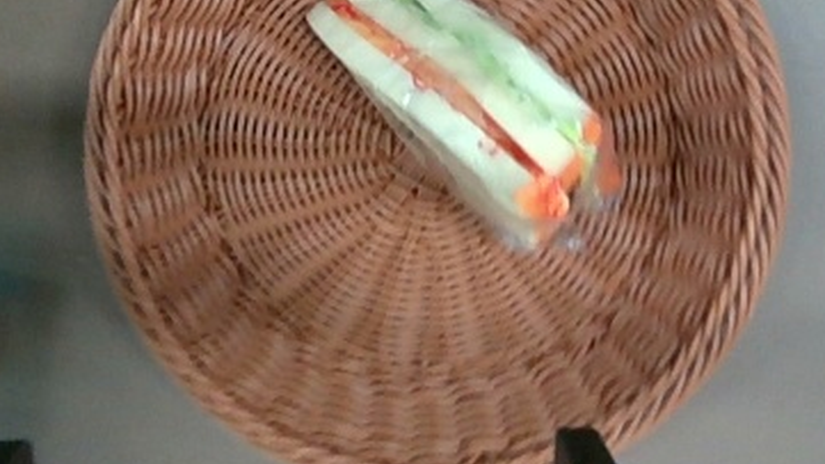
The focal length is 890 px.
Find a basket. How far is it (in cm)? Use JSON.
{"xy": [215, 268], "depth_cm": 41.8}
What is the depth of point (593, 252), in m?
0.41
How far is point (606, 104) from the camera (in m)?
0.40
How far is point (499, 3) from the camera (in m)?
0.40
